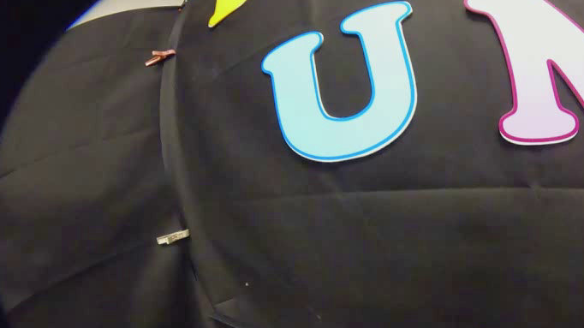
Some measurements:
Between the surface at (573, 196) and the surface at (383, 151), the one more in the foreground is the surface at (573, 196).
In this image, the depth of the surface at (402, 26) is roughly three hundred ninety-four millimetres.
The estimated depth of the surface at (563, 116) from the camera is two hundred thirty-seven millimetres.
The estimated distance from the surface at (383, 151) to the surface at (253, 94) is three hundred sixty-two millimetres.
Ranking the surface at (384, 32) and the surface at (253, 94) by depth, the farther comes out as the surface at (253, 94).
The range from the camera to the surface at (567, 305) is two hundred seven millimetres.
